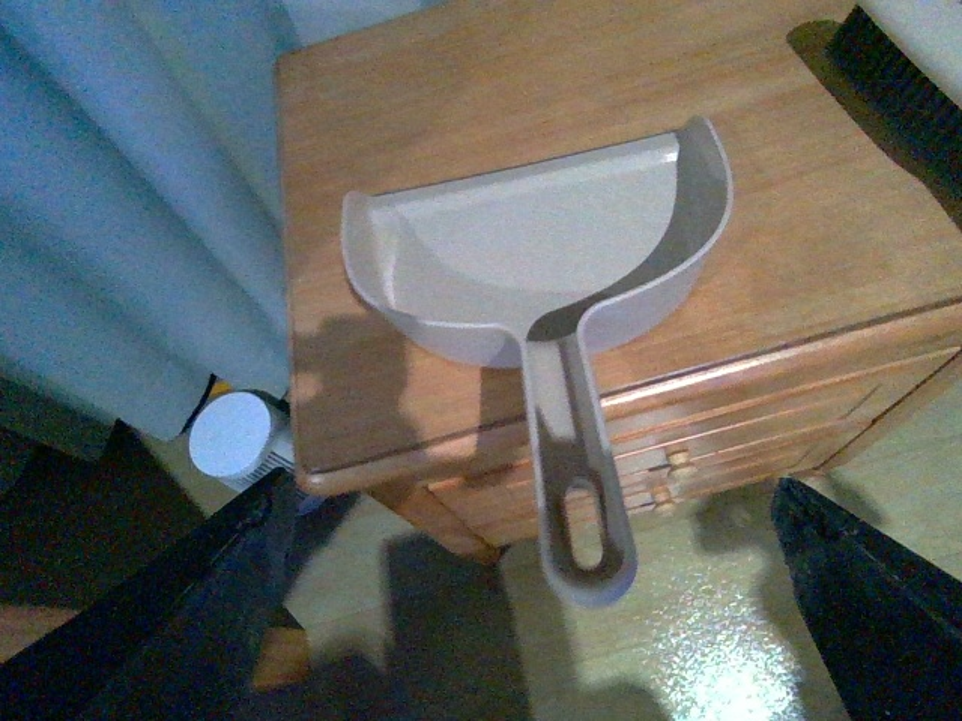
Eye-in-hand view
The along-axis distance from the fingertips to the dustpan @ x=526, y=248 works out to 290 millimeters.
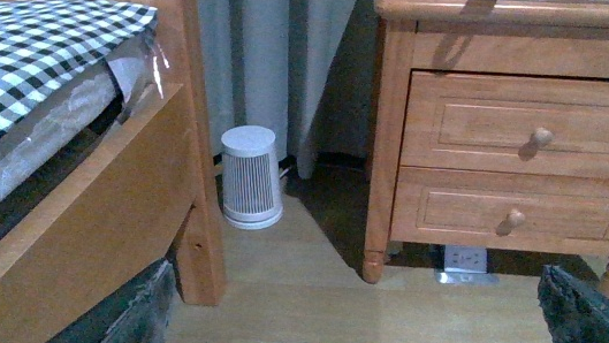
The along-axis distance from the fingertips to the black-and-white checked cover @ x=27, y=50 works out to 269 millimeters.
